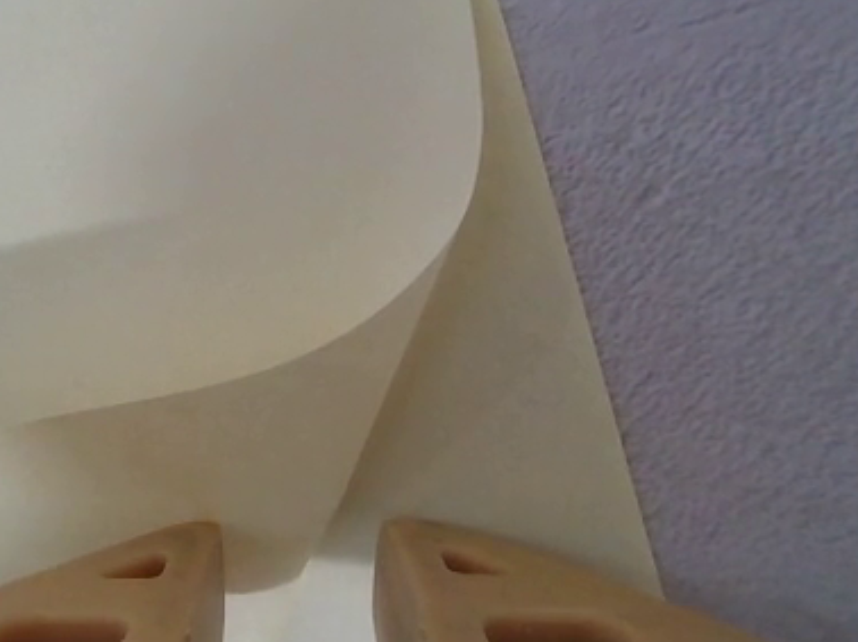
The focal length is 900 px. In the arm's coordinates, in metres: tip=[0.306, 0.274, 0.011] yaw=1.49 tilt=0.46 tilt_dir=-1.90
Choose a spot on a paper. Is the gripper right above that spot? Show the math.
Paper: pixel (495, 436)
Where the gripper would land: (320, 547)
Offset right in the picture ~ 0.017 m
Offset up in the picture ~ 0.019 m
Picture right, in the arm's axes = (cos(yaw), sin(yaw)) = (cos(1.49), sin(1.49)) = (0.081, 0.997)
Picture up, in the arm's axes = (-sin(yaw), cos(yaw)) = (-0.997, 0.081)
Move = offset right * picture right + offset up * picture up = 0.017 * (0.081, 0.997) + 0.019 * (-0.997, 0.081) = (-0.018, 0.018) m
Target = tip + move = (0.306, 0.274) + (-0.018, 0.018) = (0.288, 0.292) m
Length of the move = sqrt((-0.018)**2 + 0.018**2) = 0.025 m
Lined up (within 0.02 m)? 0.025 >= 0.02, so no
